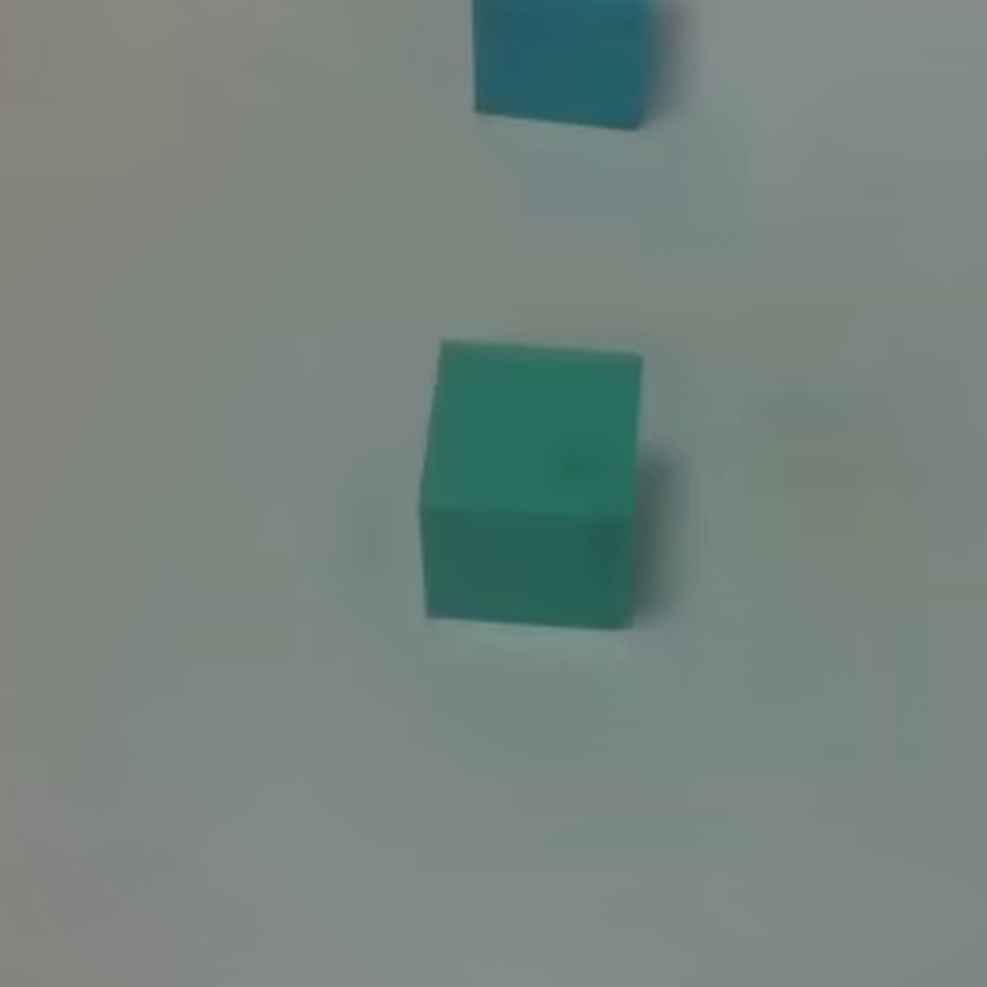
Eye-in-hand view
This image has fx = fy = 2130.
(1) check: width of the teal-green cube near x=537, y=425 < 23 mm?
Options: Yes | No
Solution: No
